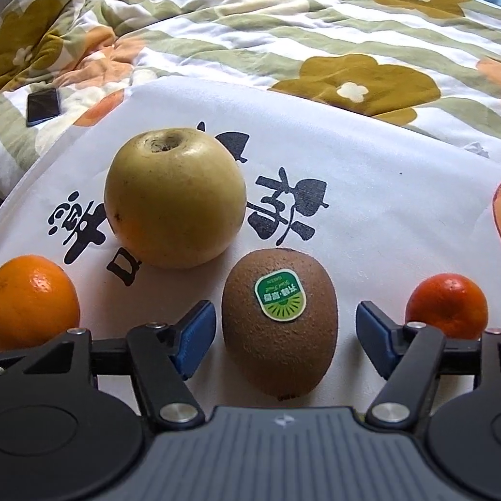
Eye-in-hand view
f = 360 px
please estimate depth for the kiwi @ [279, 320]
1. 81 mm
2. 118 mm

2

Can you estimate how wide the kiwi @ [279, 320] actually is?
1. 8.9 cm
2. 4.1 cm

2

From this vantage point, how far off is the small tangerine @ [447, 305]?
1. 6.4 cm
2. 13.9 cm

2

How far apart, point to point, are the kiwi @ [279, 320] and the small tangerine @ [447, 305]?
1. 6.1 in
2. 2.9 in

2

